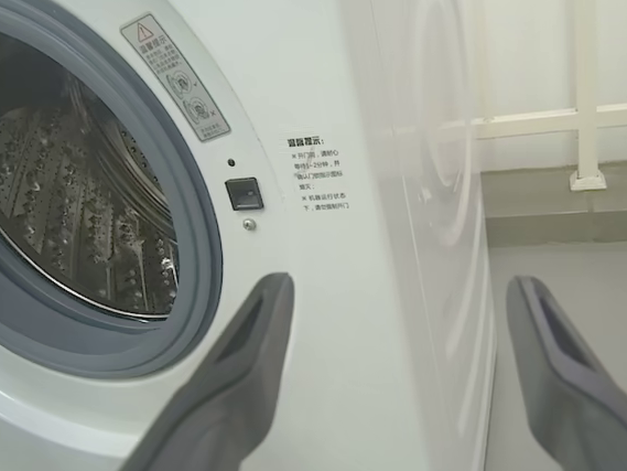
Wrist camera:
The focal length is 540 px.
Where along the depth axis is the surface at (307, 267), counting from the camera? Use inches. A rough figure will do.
13
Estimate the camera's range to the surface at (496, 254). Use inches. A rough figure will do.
41
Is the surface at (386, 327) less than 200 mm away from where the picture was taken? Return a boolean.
false
